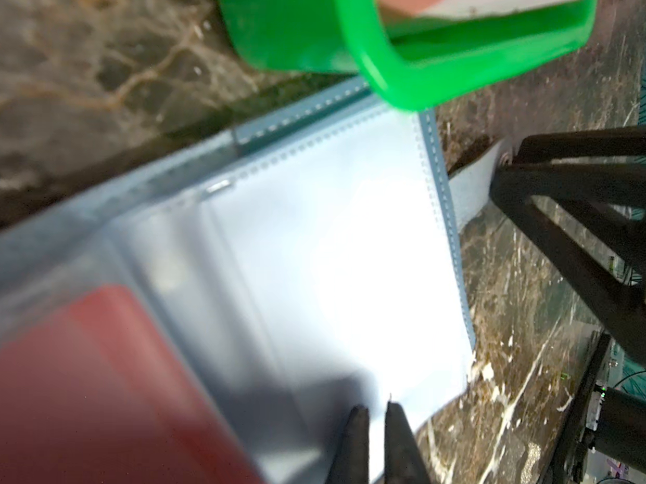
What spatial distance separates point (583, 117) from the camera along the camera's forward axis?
0.218 meters

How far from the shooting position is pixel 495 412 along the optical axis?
0.178 meters

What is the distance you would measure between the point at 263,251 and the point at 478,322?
0.117 metres

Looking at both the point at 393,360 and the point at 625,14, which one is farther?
the point at 625,14

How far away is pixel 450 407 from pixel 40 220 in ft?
0.475

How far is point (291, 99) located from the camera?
75 millimetres

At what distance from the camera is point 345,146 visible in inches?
3.14

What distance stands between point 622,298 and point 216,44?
125mm

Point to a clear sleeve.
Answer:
(344,256)

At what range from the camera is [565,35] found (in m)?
0.070

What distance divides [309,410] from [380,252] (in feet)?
0.130

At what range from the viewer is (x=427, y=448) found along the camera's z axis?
13.5 centimetres

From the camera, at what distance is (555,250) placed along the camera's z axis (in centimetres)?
10.7

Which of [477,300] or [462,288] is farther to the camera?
[477,300]

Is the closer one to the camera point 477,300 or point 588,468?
point 477,300

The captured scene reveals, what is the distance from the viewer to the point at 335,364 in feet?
0.290

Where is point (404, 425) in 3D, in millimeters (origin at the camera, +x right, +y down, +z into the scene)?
(20, 41, 84)

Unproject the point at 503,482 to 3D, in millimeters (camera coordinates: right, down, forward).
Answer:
(109, 135, 202)
